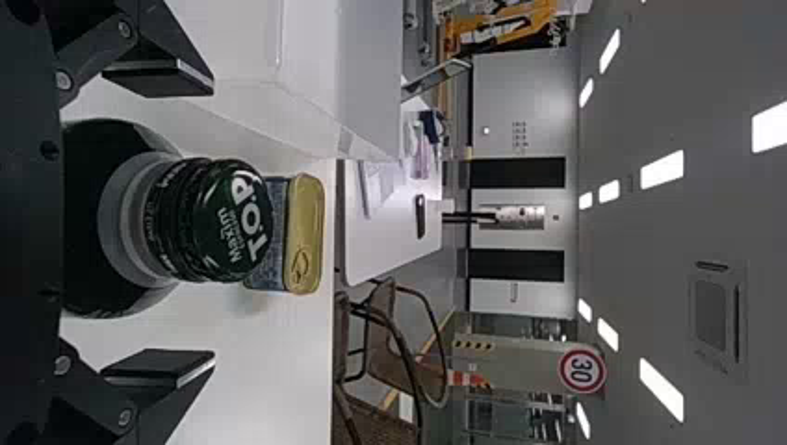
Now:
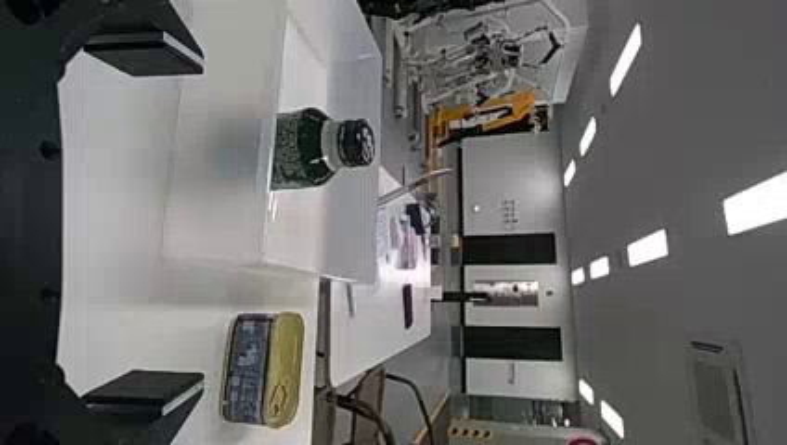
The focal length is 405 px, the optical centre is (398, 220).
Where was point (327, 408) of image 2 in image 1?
[342, 312]
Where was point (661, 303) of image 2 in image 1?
[670, 225]
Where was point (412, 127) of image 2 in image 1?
[423, 38]
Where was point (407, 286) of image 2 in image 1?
[419, 196]
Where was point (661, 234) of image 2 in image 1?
[679, 155]
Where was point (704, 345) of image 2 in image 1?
[709, 265]
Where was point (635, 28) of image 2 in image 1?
out of view
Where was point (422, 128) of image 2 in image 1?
[432, 41]
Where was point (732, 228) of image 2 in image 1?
[757, 146]
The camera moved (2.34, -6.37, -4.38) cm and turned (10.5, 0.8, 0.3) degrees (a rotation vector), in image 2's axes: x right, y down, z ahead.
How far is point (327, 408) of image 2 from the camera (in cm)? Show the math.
Match in image 1: (342, 312)
Lens distortion: small
Corrected for the turn = (342, 312) rotated by (-10.5, -0.8, -0.3) degrees = (333, 395)
Shift in y = 395 - 408 = -13 px
Pixels from centre = 395 - 220 = 175 px
Depth = (focal length · move down - pixels from centre · move ahead) / shift = (405 · (-6.37) - 175 · (-4.38)) / (-13) = (-2579.85 - (-766.5)) / (-13) = -1813.35 / (-13) = 139.5 cm
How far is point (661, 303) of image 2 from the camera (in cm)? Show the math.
Match in image 1: (670, 225)
Lens distortion: small
Corrected for the turn = (670, 225) rotated by (-10.5, -0.8, -0.3) degrees = (667, 298)
Shift in x = 667 - 661 = 6 px, too small to triangulate
Depth by eye ≈ 393.0 cm
